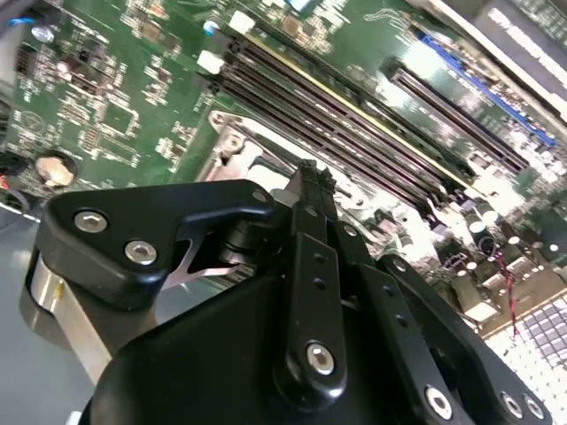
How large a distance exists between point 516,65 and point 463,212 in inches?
5.17

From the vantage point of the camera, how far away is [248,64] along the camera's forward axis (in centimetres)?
16.4

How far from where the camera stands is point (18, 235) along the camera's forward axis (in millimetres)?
208

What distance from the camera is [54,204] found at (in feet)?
0.235

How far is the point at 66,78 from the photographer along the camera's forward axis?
0.174 metres

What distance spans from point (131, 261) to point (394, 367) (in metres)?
0.056

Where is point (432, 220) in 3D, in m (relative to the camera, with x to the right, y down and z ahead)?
(0.085, 0.005, 0.197)

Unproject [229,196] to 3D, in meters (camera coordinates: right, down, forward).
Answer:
(-0.016, -0.004, 0.106)

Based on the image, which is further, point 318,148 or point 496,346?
point 496,346

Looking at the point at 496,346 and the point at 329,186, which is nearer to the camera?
the point at 329,186

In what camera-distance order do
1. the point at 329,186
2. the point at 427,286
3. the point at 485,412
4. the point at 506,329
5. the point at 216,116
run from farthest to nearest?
the point at 506,329 > the point at 216,116 > the point at 329,186 > the point at 427,286 > the point at 485,412

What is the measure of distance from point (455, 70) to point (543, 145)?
68 millimetres

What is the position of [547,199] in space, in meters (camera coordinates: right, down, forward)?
(0.155, -0.006, 0.203)

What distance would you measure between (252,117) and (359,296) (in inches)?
4.72

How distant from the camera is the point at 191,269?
101 mm

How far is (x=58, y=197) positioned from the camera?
0.074 meters

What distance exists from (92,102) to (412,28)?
160mm

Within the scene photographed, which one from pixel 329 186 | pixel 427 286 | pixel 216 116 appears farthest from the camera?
pixel 216 116

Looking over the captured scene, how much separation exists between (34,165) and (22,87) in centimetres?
4.7

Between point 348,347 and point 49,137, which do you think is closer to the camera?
point 348,347

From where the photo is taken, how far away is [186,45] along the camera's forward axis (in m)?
0.162

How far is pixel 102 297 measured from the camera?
70mm

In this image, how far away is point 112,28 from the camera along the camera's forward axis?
159 mm
